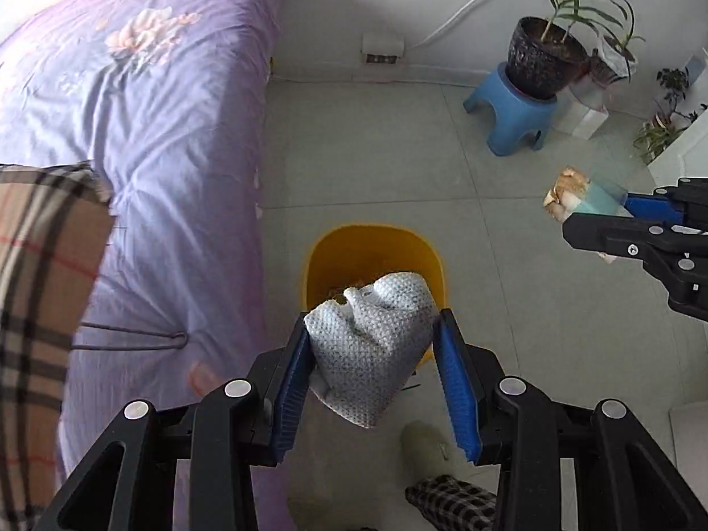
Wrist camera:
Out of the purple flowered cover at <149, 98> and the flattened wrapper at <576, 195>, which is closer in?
flattened wrapper
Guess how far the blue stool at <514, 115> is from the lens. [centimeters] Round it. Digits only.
101
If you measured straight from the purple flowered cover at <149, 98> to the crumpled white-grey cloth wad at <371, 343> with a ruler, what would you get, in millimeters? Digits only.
579
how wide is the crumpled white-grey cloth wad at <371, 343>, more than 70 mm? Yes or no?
no
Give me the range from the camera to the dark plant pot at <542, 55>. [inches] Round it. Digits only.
32
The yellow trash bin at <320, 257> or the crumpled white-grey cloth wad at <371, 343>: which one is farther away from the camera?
yellow trash bin
